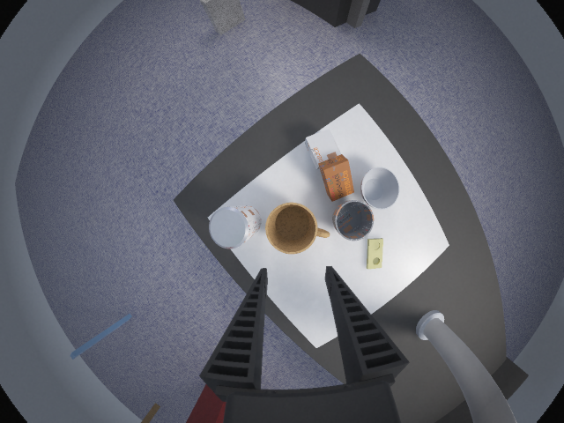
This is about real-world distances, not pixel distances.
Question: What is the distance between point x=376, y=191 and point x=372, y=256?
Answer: 5 inches

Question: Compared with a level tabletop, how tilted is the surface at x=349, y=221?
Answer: 0 degrees

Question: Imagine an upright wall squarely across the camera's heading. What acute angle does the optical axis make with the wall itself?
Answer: 5 degrees

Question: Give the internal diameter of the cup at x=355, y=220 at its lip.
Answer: 3 inches

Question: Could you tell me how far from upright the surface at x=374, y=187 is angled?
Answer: 90 degrees

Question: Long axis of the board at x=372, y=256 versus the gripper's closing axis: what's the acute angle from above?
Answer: 89 degrees

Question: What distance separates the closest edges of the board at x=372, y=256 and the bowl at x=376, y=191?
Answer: 3 inches

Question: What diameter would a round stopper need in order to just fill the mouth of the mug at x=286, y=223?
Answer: 3 inches

